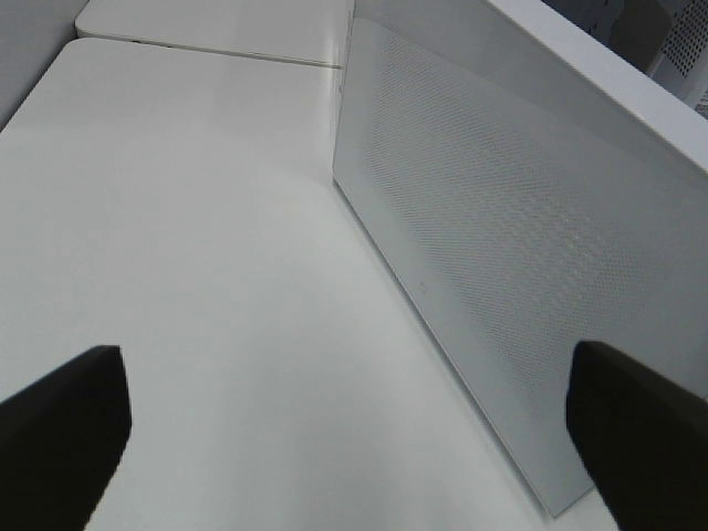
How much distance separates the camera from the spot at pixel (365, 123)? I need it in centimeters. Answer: Roughly 44.3 cm from the viewpoint.
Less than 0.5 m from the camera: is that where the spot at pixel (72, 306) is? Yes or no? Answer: Yes
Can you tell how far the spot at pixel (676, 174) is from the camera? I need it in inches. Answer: That's 8.2 in.
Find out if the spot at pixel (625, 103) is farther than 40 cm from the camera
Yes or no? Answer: No
